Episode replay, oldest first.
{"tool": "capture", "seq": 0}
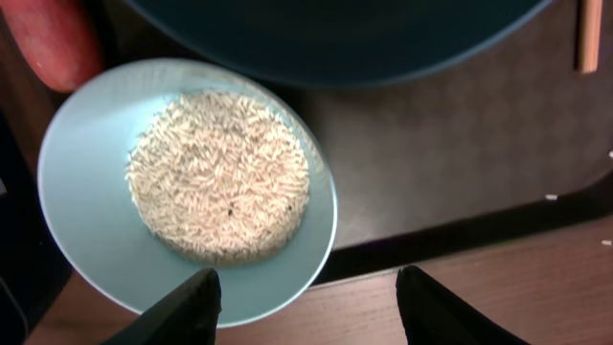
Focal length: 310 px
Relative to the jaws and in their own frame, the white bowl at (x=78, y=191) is 9.8 centimeters left, 0.7 centimeters up and 4.4 centimeters forward.
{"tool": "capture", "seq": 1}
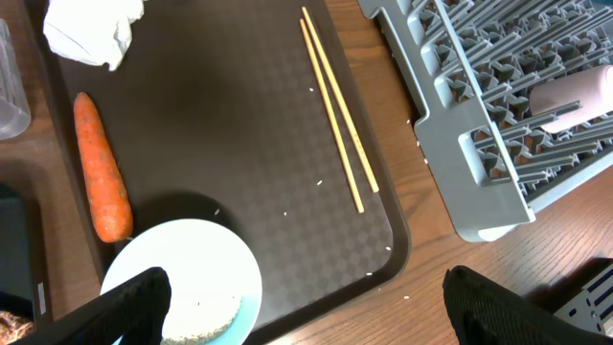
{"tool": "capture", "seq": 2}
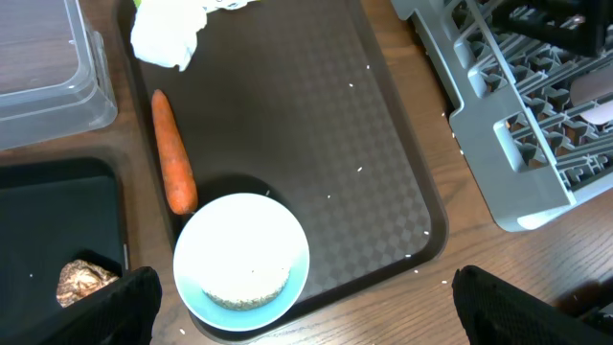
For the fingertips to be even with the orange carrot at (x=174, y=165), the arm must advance 20.6 centimeters.
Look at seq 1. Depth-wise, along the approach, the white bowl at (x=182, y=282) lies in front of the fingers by 13.2 centimeters.
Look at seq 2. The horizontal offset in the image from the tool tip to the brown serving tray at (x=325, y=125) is 2.1 centimeters right.
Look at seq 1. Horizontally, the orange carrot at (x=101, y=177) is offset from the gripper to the left.
